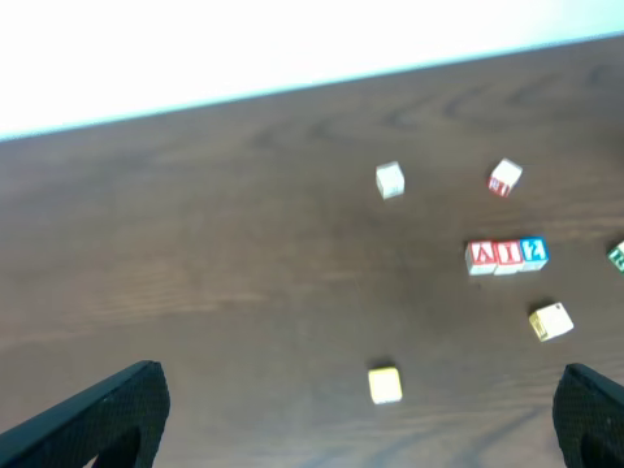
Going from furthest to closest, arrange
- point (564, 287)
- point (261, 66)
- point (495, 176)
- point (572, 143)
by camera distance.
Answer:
point (261, 66) > point (572, 143) > point (495, 176) > point (564, 287)

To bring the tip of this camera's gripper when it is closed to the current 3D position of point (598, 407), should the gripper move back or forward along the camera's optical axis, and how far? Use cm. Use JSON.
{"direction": "back", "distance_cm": 2.2}

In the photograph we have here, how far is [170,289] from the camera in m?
0.560

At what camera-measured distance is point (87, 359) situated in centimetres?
53.4

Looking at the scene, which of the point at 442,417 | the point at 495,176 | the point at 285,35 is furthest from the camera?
the point at 285,35

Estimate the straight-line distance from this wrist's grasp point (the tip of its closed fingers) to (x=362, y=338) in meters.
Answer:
0.410

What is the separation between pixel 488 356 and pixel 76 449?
1.530 ft

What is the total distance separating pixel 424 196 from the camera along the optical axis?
1.854 ft

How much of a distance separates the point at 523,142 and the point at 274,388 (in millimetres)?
474

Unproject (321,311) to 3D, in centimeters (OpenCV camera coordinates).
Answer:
(1.3, 9.4, 51.5)

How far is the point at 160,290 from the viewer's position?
0.561 m

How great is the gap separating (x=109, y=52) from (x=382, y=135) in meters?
0.426

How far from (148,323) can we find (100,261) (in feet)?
0.395

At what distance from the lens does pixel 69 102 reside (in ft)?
2.404

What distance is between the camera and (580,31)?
2.216 ft

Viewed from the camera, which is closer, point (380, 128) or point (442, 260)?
point (442, 260)

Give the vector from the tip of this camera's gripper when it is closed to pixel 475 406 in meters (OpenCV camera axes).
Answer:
(0.167, 0.152, 0.344)

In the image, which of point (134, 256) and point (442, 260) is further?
point (134, 256)

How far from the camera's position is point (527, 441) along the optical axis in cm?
41.5

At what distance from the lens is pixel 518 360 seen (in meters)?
0.451

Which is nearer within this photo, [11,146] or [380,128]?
[380,128]

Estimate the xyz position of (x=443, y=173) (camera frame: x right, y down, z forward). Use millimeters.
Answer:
(186, -85, 578)

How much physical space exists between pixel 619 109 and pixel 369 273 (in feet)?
1.498

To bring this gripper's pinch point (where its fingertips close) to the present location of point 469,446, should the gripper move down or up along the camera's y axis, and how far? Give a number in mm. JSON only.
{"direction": "down", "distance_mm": 188}

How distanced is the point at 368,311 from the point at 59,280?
0.410 meters

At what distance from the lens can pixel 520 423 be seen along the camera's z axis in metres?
0.424

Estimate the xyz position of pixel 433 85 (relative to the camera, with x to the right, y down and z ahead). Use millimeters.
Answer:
(194, -238, 656)
